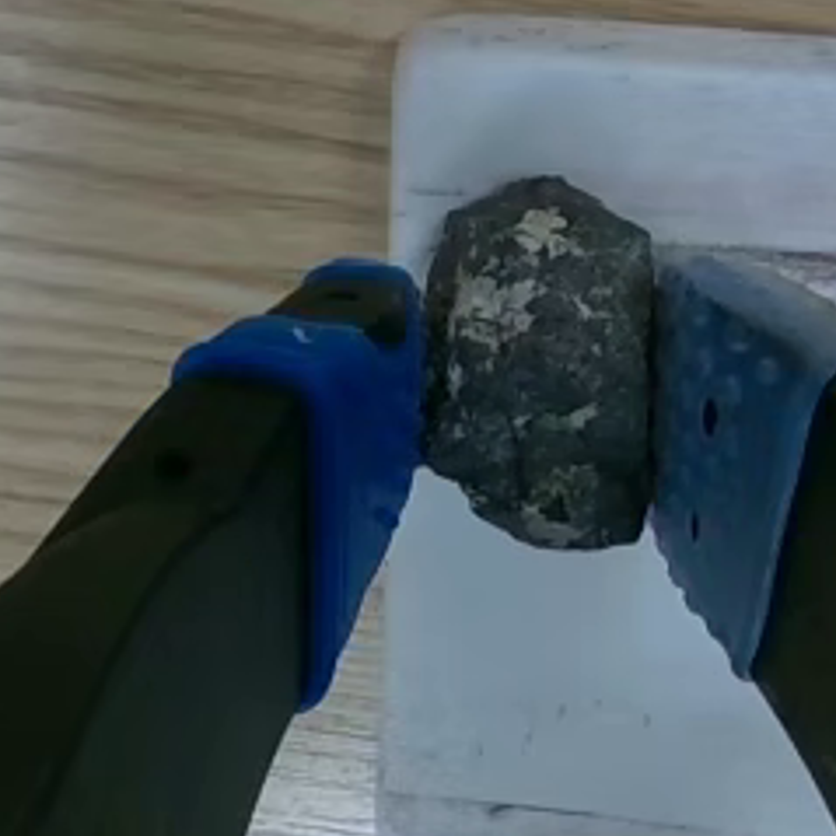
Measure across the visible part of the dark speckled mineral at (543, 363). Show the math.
Physical span ≈ 2.1 cm
Edge pixels: (429, 361), (649, 365)
Span in pixels = sqrt((649 - 429)^2 + (365 - 361)^2) = 220 px
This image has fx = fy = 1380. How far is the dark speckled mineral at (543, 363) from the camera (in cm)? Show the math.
Distance = focal length * physical span / span in pixels = 1380 * 2.1 / 220 = 13.2 cm
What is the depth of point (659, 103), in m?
0.113
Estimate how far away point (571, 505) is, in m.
0.130
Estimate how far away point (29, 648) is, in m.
0.082
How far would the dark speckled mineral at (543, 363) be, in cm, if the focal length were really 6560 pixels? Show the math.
Distance = focal length * physical span / span in pixels = 6560 * 2.1 / 220 = 62.6 cm
